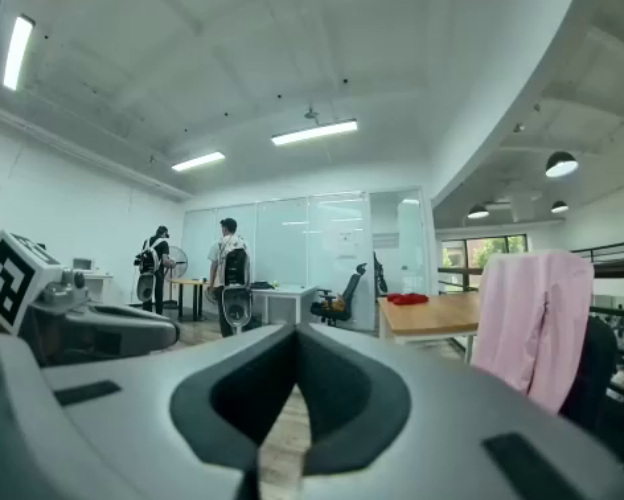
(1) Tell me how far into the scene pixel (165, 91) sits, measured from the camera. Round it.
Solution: 229 cm
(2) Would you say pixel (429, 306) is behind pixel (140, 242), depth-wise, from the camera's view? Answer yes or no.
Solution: no
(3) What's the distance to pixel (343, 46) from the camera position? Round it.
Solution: 189 cm
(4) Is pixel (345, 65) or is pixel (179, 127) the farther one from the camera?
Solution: pixel (179, 127)
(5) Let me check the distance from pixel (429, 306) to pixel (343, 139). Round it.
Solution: 351 cm
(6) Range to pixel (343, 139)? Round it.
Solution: 370 cm
